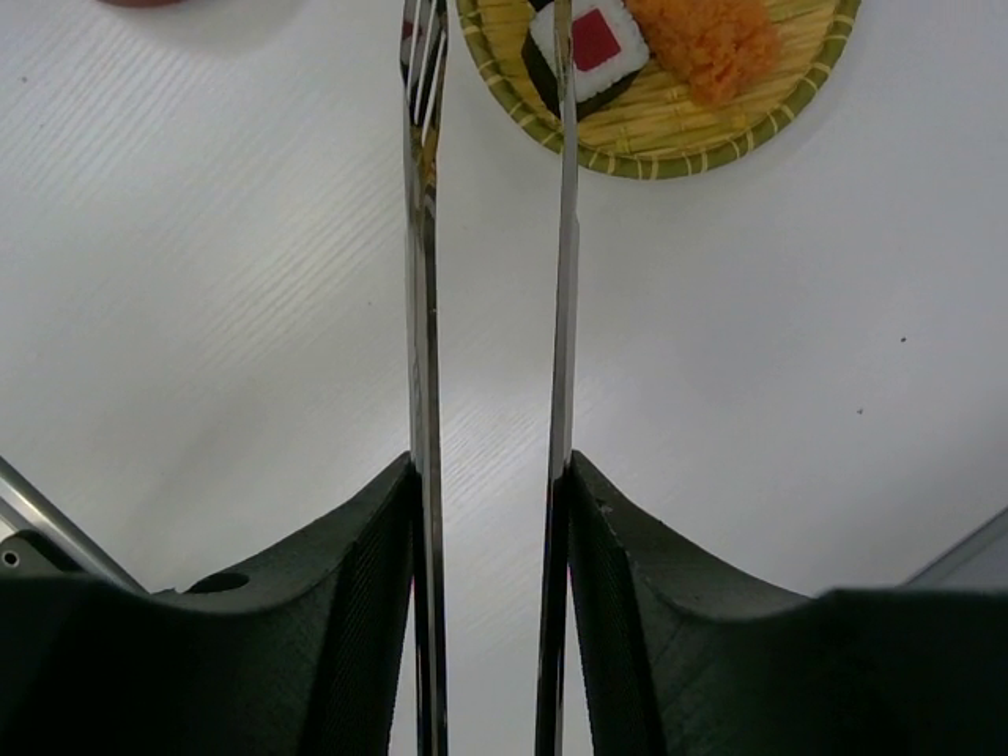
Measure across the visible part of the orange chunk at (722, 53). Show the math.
True size ≈ 5.2 cm
Opposite edges: (654, 53), (780, 53)
Size in pixels = 780 - 654 = 126 px
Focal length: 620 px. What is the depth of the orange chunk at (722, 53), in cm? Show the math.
Distance = focal length * true size / size in pixels = 620 * 5.2 / 126 = 25.6 cm
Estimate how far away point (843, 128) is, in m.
0.295
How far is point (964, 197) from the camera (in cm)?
30.1
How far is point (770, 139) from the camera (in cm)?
27.7
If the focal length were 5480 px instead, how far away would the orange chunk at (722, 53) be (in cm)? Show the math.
Distance = focal length * true size / size in pixels = 5480 * 5.2 / 126 = 226.2 cm
